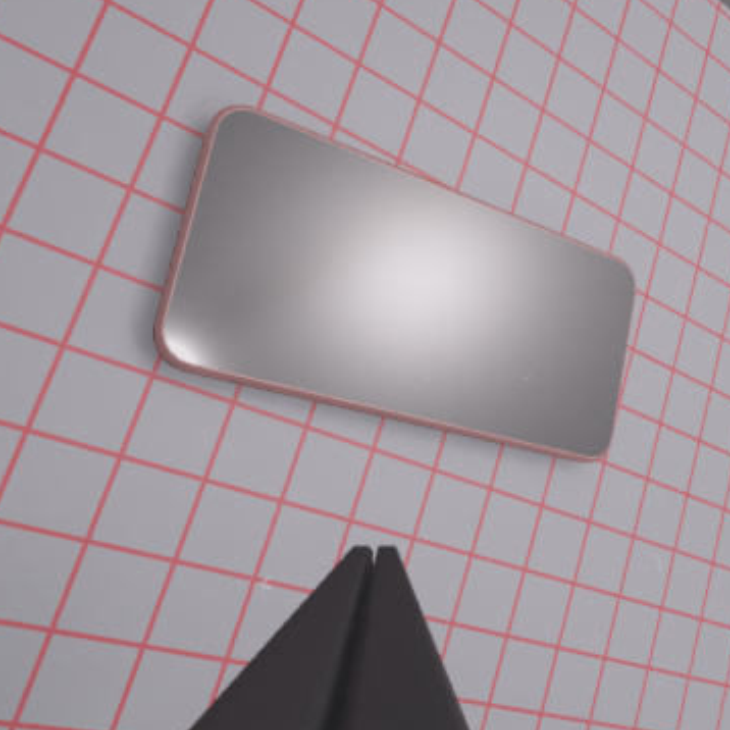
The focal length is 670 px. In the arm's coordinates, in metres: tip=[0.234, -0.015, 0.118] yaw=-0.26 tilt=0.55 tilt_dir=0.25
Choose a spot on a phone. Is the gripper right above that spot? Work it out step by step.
Phone: pixel (390, 294)
Spot straight below the gripper: (246, 498)
Offset right in the image ~ 0.038 m
Offset up in the image ~ 0.053 m
Image right, in the arm's axes = (cos(yaw), sin(yaw)) = (cos(-0.26), sin(-0.26)) = (0.966, -0.257)
Image up, in the arm's axes = (-sin(yaw), cos(yaw)) = (0.257, 0.966)
Move = offset right * image right + offset up * image up = 0.038 * (0.966, -0.257) + 0.053 * (0.257, 0.966) = (0.050, 0.041) m
Target = tip + move = (0.234, -0.015) + (0.050, 0.041) = (0.284, 0.026) m
Length of the move = sqrt(0.050**2 + 0.041**2) = 0.065 m
Lined up (within 0.02 m)? 0.065 >= 0.02, so no
